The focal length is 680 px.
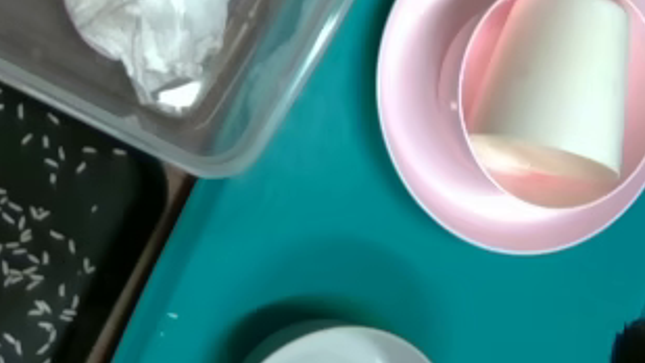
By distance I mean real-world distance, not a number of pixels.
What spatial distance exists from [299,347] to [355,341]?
0.030 meters

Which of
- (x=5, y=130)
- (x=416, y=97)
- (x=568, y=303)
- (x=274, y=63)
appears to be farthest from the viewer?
(x=568, y=303)

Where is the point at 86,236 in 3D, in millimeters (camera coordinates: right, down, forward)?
(-115, 27, 329)

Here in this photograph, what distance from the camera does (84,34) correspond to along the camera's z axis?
0.289 m

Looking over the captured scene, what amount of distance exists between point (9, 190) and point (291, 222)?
0.461 ft

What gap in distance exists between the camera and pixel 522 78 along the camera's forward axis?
12.72 inches

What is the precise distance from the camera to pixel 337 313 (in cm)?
37.8

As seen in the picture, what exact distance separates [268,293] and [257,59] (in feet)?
0.409

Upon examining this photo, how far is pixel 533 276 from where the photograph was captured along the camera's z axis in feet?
1.349

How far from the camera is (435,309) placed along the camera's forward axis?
1.297 feet

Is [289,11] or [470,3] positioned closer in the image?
[289,11]

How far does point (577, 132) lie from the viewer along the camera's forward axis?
316mm

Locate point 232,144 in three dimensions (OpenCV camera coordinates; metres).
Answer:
(-0.034, -0.014, 0.255)

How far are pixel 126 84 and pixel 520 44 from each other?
0.192 meters

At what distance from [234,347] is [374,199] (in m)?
0.108

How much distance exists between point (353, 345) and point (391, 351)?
0.020 meters

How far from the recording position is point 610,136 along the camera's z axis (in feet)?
1.061

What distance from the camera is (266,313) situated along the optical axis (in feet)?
1.203

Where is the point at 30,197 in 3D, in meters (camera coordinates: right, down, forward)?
(-0.140, 0.007, 0.320)

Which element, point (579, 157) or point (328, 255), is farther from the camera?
point (328, 255)

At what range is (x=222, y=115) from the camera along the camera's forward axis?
0.332 metres

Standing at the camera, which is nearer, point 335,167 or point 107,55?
point 107,55

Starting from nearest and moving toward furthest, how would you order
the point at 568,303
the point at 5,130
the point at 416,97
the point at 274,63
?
the point at 274,63, the point at 5,130, the point at 416,97, the point at 568,303
